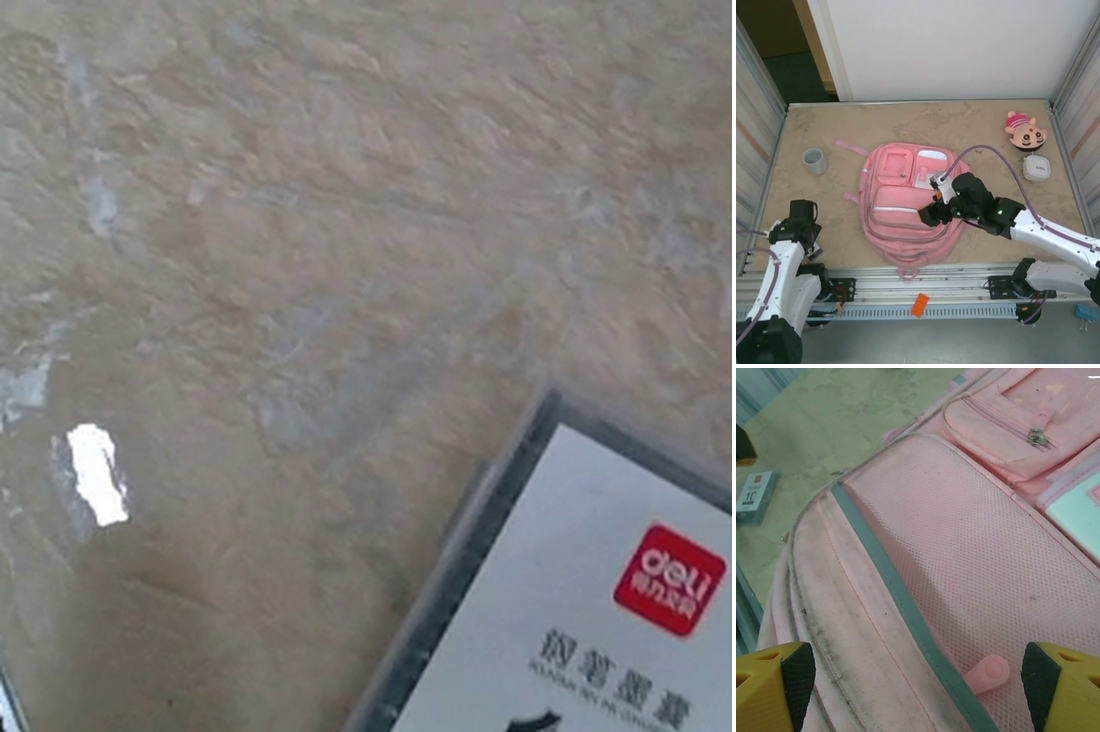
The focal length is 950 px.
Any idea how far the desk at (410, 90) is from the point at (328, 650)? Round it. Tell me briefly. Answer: Looks like 8 cm.
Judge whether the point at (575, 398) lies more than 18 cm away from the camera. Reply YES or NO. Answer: NO.
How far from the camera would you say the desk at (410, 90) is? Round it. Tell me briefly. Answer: Somewhere near 13 cm.
